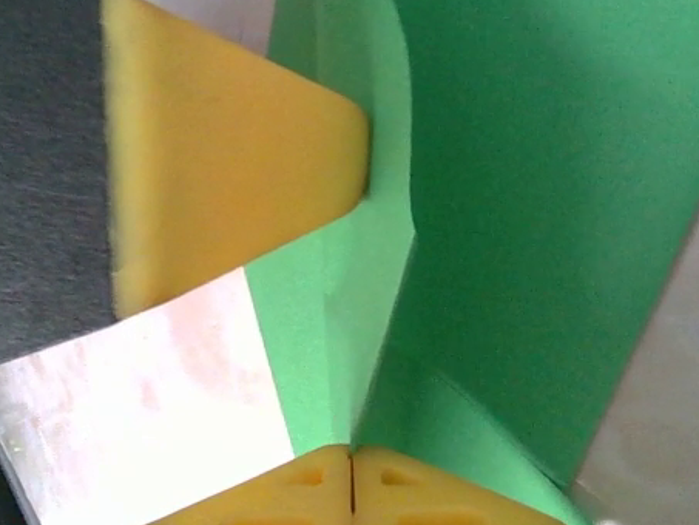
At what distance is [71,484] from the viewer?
28.2 centimetres

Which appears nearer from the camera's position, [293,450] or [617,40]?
[617,40]

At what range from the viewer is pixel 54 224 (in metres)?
0.06

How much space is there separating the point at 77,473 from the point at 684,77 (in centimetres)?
28.2

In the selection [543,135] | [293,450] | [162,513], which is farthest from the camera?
[162,513]

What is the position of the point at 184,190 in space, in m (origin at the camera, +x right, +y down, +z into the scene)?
(-0.018, -0.008, 0.067)

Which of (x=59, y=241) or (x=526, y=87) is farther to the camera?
(x=526, y=87)

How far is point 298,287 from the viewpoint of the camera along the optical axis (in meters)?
0.14

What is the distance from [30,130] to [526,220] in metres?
0.07

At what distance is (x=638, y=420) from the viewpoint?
0.09 metres

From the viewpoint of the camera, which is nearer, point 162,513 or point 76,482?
point 162,513

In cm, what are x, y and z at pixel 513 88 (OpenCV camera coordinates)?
(2.6, -2.7, 9.5)

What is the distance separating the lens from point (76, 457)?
0.27m

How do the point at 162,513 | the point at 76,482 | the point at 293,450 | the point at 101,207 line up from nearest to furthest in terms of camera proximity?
1. the point at 101,207
2. the point at 293,450
3. the point at 162,513
4. the point at 76,482

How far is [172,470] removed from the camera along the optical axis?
0.20 meters

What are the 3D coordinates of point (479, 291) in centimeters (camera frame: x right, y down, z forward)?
(2.2, 0.5, 10.4)

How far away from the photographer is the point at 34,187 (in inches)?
2.45

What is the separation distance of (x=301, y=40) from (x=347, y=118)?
0.05 metres

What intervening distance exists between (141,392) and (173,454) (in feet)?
0.09

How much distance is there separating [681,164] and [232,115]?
0.190 ft

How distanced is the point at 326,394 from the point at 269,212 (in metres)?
0.07

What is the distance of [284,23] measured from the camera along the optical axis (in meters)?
0.13

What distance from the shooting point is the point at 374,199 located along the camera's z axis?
0.336ft
